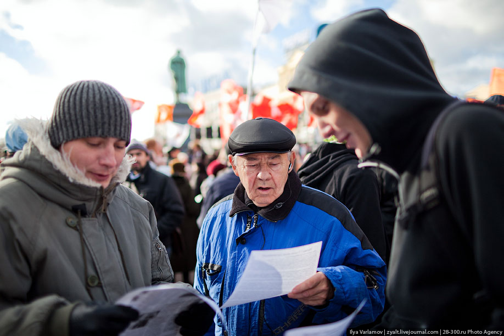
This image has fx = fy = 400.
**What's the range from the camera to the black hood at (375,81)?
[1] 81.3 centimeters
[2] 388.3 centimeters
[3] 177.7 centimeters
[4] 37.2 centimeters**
[1] 81.3 centimeters

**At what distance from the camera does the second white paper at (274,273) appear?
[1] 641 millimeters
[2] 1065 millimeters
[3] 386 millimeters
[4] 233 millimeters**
[2] 1065 millimeters

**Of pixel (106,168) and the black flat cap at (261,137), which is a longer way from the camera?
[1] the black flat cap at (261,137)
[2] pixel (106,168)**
[1] the black flat cap at (261,137)

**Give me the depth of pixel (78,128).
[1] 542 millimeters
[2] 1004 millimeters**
[2] 1004 millimeters

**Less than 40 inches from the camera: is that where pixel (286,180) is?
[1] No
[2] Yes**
[1] No

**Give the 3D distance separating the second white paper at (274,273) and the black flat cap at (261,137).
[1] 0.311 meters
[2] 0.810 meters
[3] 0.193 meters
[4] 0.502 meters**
[4] 0.502 meters

